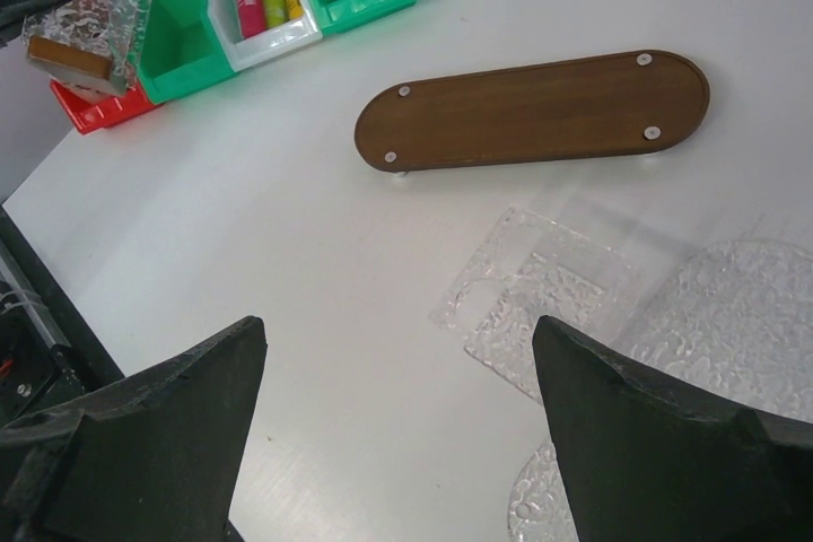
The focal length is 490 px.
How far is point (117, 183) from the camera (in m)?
0.623
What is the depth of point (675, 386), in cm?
9.2
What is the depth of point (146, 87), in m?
0.608
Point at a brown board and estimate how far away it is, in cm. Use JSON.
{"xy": [614, 104], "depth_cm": 40.2}
